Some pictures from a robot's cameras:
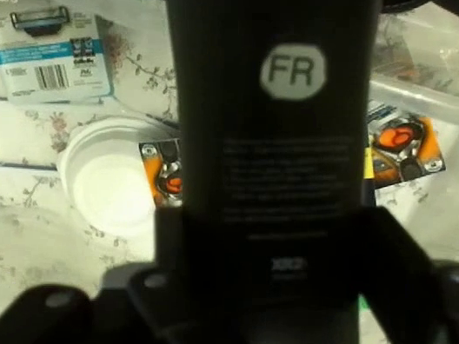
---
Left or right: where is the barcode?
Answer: left
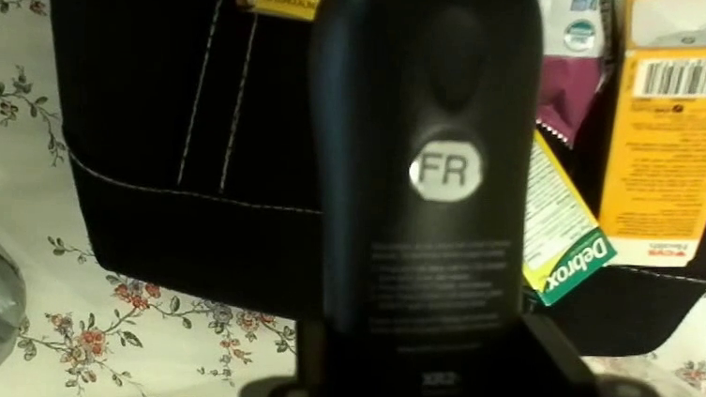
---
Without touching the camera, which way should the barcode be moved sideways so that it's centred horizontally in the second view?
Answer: left
